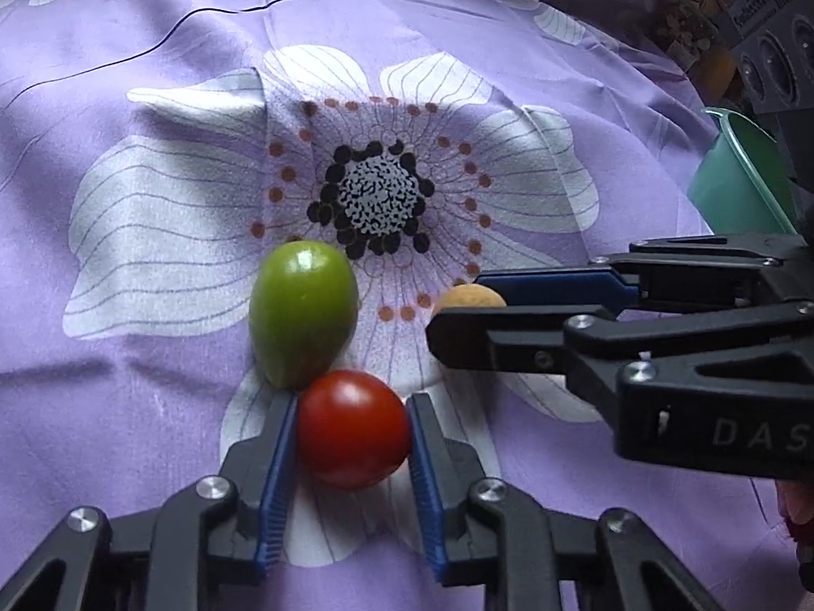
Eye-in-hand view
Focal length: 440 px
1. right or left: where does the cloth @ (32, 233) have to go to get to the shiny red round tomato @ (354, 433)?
Right
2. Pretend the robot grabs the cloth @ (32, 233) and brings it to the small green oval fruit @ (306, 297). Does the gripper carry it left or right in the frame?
Right
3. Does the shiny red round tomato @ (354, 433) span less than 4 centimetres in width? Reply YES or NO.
YES
